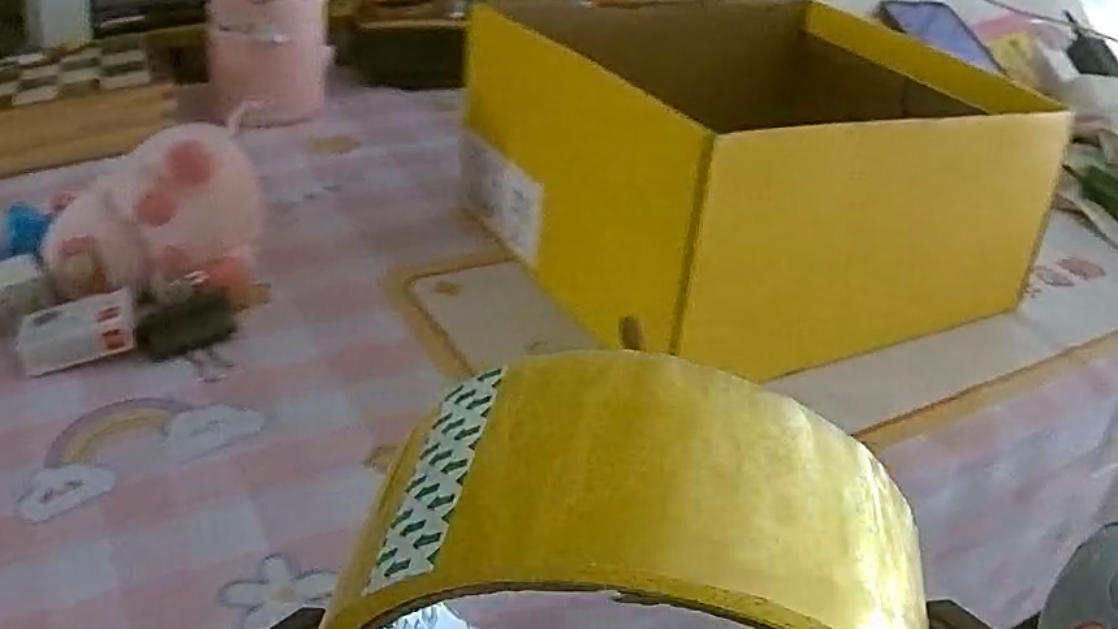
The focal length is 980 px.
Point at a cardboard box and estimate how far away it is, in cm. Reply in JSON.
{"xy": [760, 190], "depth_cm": 35.9}
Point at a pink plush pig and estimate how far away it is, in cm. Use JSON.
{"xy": [182, 209], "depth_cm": 39.6}
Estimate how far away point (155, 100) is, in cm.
56.2
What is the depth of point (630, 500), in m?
0.108
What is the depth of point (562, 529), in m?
0.105
